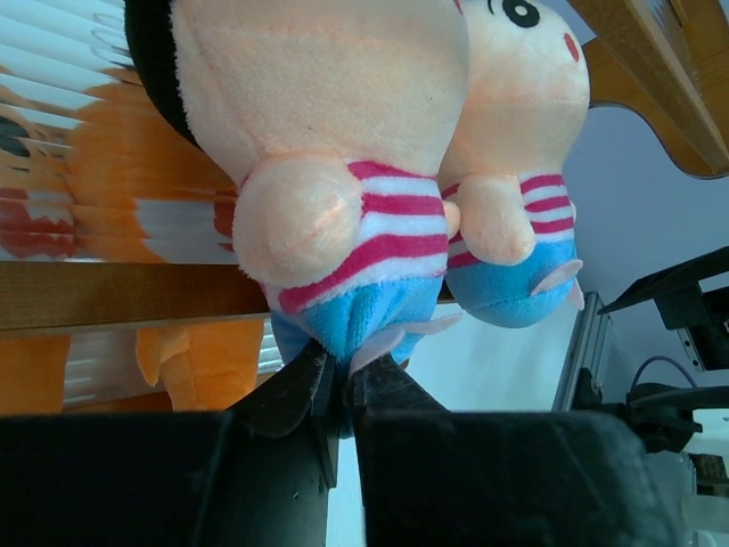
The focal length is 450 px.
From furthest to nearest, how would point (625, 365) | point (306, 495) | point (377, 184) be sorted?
point (625, 365) > point (377, 184) > point (306, 495)

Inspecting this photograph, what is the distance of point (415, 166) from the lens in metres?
0.121

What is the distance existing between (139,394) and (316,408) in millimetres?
215

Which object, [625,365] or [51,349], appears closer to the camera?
[51,349]

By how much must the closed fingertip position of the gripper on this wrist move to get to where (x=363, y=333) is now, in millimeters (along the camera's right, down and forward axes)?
(5, -3, -39)

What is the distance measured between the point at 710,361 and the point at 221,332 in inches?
18.05

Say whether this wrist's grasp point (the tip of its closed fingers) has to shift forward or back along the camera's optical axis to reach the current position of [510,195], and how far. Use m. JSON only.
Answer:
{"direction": "forward", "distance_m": 0.047}

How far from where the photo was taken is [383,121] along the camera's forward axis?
0.358ft

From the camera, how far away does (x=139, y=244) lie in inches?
7.64

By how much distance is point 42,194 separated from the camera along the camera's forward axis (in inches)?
6.73

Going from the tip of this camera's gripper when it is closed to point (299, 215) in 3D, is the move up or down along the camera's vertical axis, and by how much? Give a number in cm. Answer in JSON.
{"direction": "up", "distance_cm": 3.0}

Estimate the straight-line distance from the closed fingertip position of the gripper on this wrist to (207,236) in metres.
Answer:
0.099

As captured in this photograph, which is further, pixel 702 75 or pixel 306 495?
pixel 702 75

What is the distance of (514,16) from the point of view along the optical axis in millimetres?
190

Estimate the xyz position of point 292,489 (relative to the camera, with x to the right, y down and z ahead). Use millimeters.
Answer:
(-13, 35, 73)

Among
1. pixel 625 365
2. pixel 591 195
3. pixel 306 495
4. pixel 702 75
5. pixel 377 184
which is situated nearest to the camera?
pixel 306 495

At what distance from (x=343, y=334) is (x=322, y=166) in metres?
0.040

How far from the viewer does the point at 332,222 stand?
0.327ft

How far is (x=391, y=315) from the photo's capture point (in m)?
0.115

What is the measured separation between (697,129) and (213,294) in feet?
0.719

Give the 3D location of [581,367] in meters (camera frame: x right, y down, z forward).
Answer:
(0.364, 0.149, 0.756)

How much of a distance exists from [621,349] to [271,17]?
1.009 meters

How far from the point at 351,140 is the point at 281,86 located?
0.020 m

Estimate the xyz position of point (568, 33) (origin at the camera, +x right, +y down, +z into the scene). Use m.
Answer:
(0.094, -0.115, 0.206)

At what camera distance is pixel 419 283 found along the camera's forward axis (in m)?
0.119

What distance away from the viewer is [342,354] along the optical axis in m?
0.110

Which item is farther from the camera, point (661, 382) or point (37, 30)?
point (661, 382)
